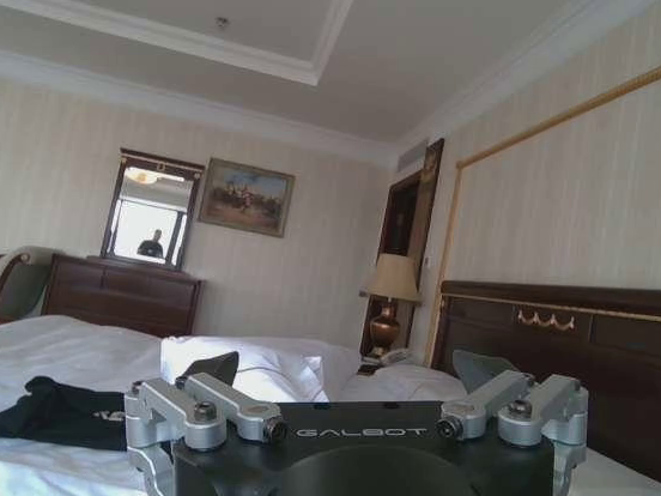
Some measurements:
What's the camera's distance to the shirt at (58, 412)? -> ~0.98 meters.
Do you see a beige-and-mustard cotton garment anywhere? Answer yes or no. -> No.
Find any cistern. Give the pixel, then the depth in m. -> Not in the image.
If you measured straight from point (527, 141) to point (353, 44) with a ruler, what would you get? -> ~1.19 meters.
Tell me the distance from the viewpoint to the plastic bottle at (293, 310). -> Plastic bottle not visible.
